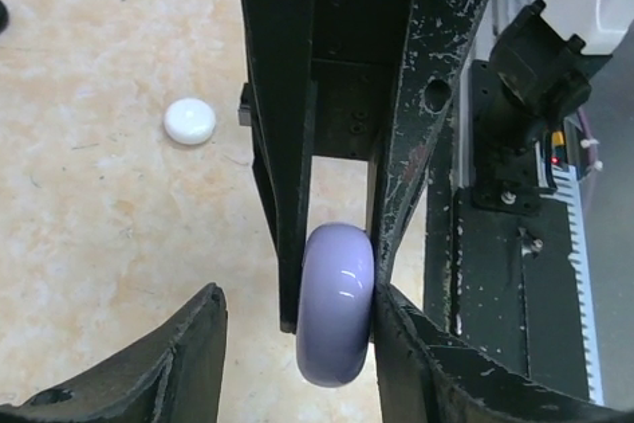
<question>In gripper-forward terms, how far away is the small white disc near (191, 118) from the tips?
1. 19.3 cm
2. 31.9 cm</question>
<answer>2</answer>
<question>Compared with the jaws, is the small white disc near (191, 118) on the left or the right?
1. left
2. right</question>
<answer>1</answer>
